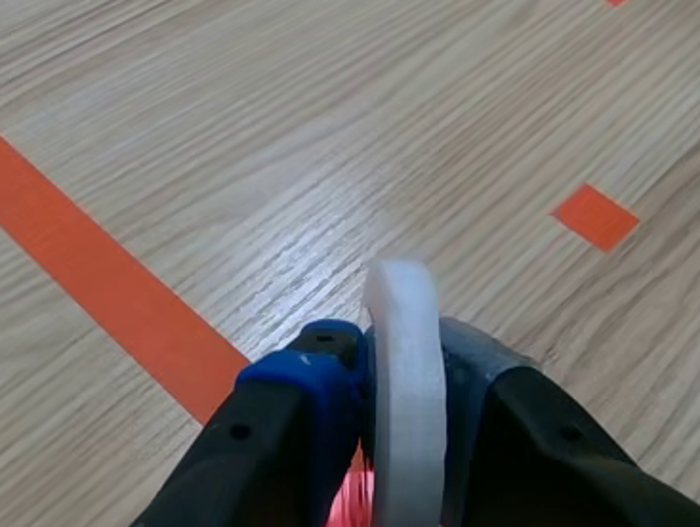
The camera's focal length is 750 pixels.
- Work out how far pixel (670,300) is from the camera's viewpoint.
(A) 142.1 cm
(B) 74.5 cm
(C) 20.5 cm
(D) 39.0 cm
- C
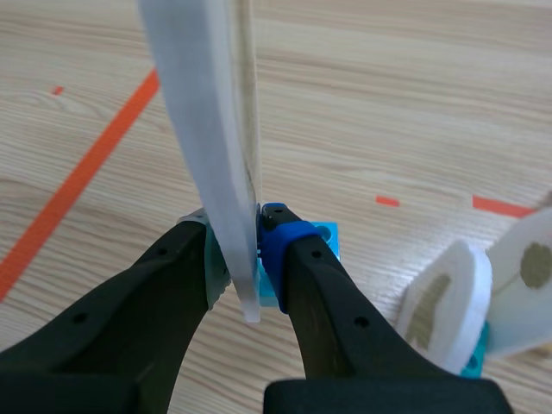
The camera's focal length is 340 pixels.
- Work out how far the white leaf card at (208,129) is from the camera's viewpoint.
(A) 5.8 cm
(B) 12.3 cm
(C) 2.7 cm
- A
